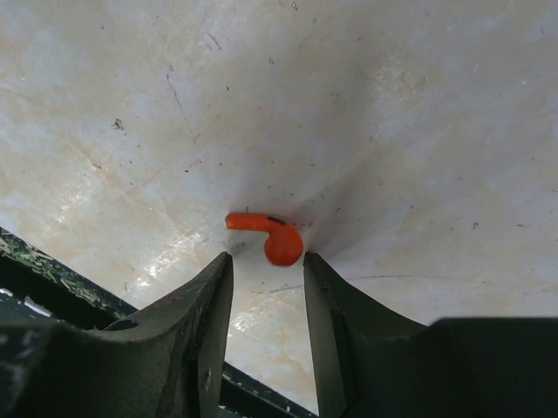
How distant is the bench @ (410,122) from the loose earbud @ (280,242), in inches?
2.6 inches.
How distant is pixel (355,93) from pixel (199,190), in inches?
2.6 inches.
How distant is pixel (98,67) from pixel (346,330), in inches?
4.2 inches.
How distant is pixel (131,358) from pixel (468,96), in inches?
4.5 inches.
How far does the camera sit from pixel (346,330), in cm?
7.0 centimetres.
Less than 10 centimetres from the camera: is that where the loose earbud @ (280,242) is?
No.
